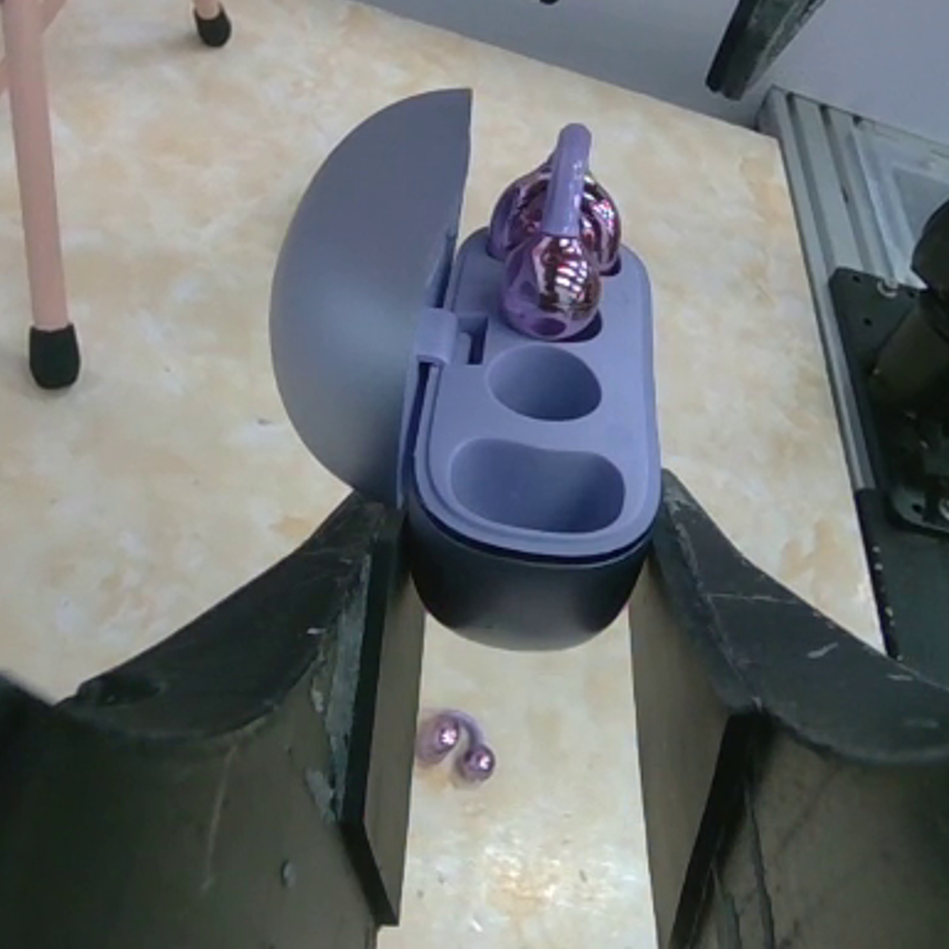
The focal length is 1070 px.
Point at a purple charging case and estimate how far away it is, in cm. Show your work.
Location: (479, 425)
Endpoints: (327, 158), (637, 573)
Span in pixels = √((637 - 327)² + (573 - 158)²) = 518 px
Actual span ≈ 6.1 cm
Distance = focal length · actual span / span in pixels = 1070 · 6.1 / 518 = 12.6 cm
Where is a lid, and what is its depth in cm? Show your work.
Location: (378, 215)
Endpoints: (346, 480), (381, 112)
Span in pixels = √((381 - 346)² + (480 - 112)²) = 370 px
Actual span ≈ 4.6 cm
Distance = focal length · actual span / span in pixels = 1070 · 4.6 / 370 = 13.3 cm
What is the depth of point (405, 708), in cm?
10.0
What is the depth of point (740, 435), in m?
0.565
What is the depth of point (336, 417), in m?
0.119
